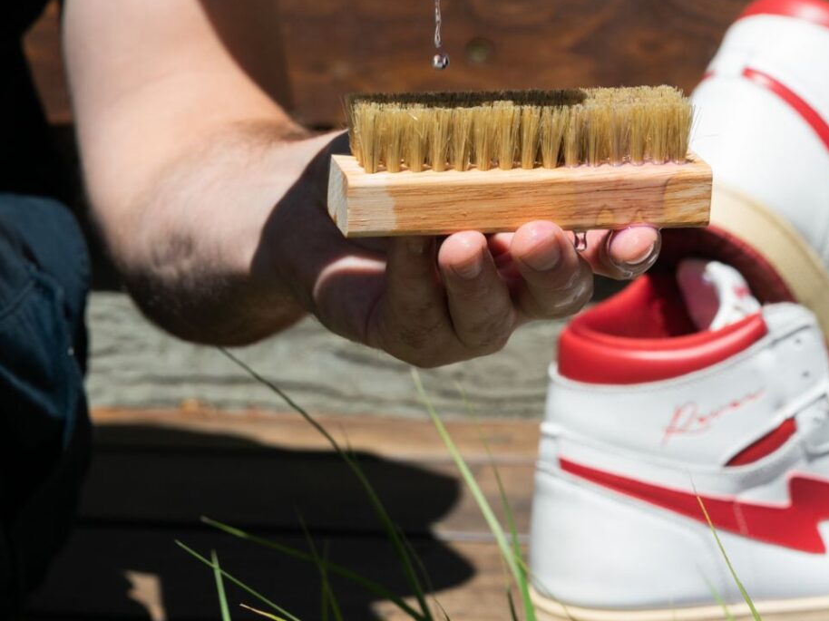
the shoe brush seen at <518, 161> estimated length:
120 millimeters
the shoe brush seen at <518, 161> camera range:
672 millimeters
